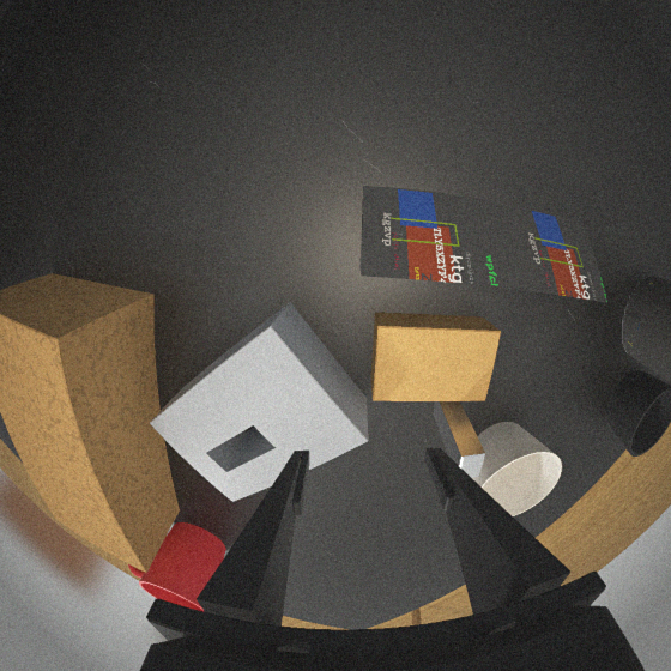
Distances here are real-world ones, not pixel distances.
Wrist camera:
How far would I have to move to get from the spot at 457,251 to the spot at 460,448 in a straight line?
about 104mm
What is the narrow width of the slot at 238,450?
about 20mm
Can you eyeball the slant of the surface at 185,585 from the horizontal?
about 89°
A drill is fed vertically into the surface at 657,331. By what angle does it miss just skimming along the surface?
about 0°
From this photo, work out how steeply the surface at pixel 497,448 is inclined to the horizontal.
about 78°
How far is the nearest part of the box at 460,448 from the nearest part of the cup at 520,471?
about 26mm
